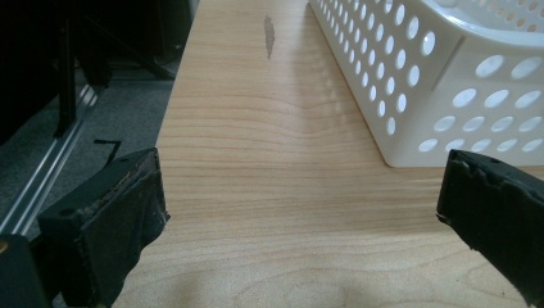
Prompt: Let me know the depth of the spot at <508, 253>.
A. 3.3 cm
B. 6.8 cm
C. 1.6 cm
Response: B.

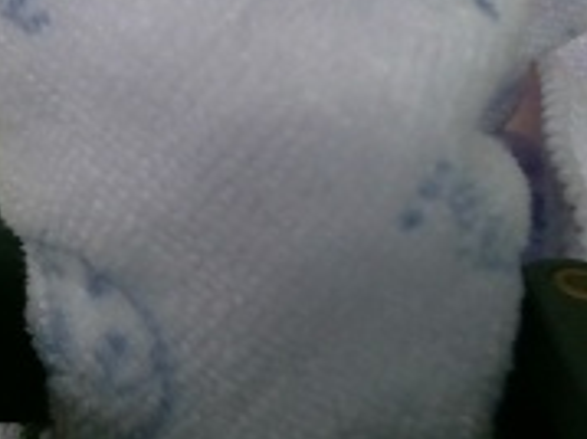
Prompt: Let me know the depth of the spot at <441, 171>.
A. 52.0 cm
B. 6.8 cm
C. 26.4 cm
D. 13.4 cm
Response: B.

